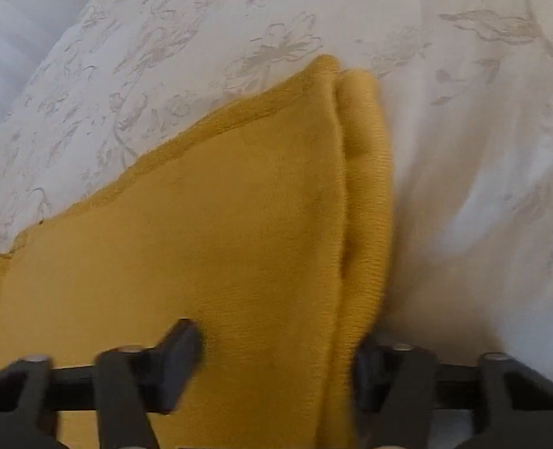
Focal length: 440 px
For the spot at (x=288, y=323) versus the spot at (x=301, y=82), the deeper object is the spot at (x=301, y=82).
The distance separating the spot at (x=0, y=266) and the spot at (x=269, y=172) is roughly 0.336 m.
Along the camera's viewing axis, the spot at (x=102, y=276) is 0.199 m out.
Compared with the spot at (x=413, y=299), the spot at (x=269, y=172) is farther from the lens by 0.042 m.
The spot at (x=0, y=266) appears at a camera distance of 0.361 m.
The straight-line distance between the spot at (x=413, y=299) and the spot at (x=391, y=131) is 0.067 m.
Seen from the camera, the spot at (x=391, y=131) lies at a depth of 0.155 m.
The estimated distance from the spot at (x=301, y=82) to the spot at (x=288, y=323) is 0.105 m.
